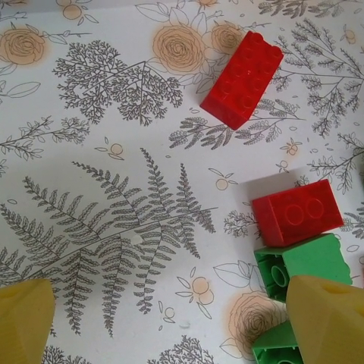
- Please report the left/right offset of the green lego @ (302,267) from the gripper. Use inches.
- Right by 3.0 inches
- Along the approach direction, how far must the gripper still advance to reach the green lego @ (302,267)? Use inches.
- 2.4 inches
